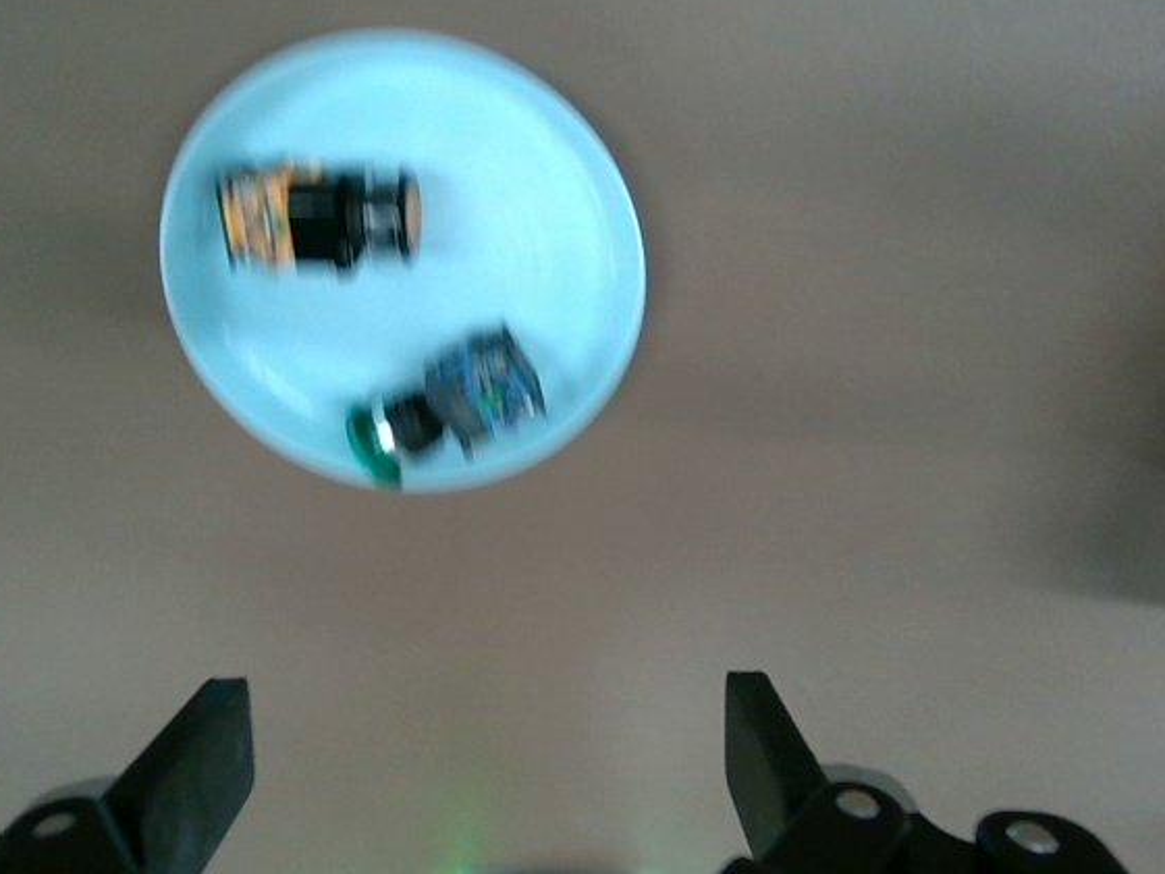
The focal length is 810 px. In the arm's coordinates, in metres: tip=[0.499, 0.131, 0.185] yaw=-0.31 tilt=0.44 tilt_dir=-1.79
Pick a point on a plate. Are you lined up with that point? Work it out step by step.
Plate: pixel (530, 250)
Spot straight below the gripper: (496, 295)
Gap right in the picture: about 0.015 m
Gap up in the picture: about 0.019 m
Picture right, in the arm's axes = (cos(yaw), sin(yaw)) = (cos(-0.31), sin(-0.31)) = (0.952, -0.305)
Picture up, in the arm's axes = (-sin(yaw), cos(yaw)) = (0.305, 0.952)
Move = gap right * picture right + gap up * picture up = 0.015 * (0.952, -0.305) + 0.019 * (0.305, 0.952) = (0.020, 0.014) m
New position = tip + move = (0.499, 0.131) + (0.020, 0.014) = (0.519, 0.145) m
Distance to move = sqrt(0.020^2 + 0.014^2) = 0.024 m
Lined up (within 0.02 m)? 0.024 >= 0.02, so no
